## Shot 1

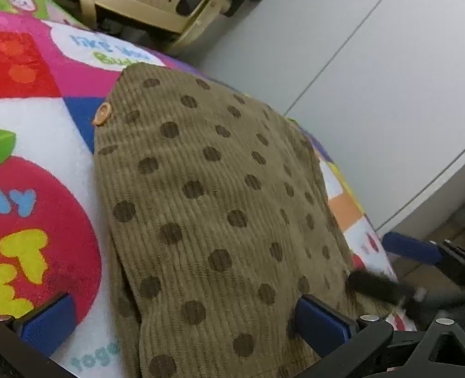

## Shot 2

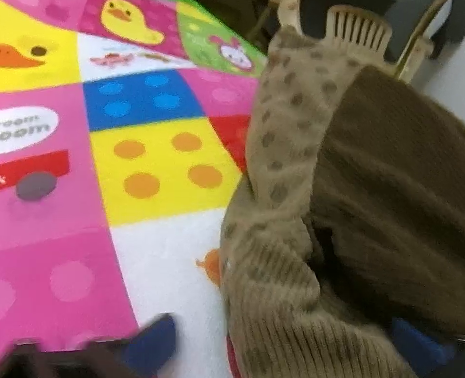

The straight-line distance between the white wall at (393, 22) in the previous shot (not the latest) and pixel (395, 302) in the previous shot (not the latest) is 71 cm.
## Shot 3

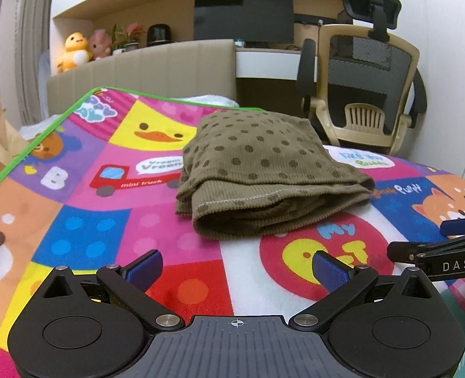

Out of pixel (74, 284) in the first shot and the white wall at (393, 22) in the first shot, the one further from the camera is the white wall at (393, 22) in the first shot.
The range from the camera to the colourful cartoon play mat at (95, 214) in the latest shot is 24 cm.
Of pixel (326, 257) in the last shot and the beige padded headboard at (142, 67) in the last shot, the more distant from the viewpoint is the beige padded headboard at (142, 67) in the last shot.
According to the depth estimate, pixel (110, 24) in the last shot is 148 cm from the camera.
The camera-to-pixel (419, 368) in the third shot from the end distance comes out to 7 cm.
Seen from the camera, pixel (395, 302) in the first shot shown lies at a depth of 19 cm.
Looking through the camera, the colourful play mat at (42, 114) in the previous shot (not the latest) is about 26 cm away.
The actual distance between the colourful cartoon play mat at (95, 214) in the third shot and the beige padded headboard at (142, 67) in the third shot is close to 121 cm.
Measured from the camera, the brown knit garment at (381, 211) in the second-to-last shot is 17 cm away.
